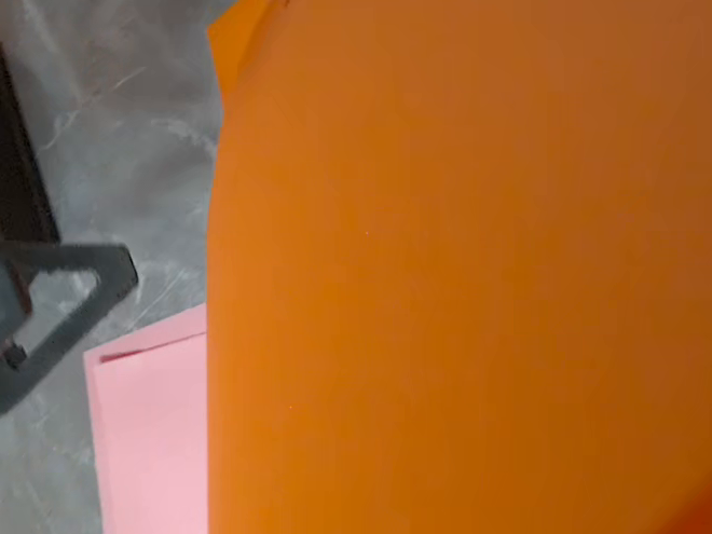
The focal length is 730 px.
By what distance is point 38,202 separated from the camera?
0.418 meters

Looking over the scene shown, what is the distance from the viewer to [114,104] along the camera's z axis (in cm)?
38.6

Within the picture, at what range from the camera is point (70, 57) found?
41.5 cm

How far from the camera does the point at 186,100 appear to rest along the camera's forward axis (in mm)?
351

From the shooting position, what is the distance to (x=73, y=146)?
408 millimetres

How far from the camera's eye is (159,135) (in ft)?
1.188

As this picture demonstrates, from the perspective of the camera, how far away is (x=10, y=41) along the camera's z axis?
1.516 feet

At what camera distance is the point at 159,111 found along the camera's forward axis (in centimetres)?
36.3

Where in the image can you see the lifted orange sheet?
[656,276]
